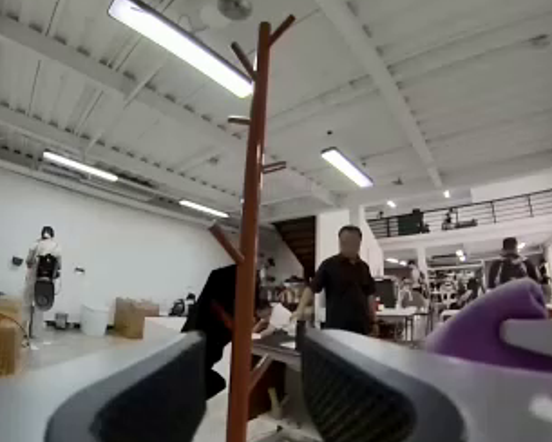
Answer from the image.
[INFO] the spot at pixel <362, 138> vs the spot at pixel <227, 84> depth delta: 1.26 meters
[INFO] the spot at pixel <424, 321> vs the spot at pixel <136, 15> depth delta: 2.90 meters
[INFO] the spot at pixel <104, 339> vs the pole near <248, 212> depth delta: 3.16 meters
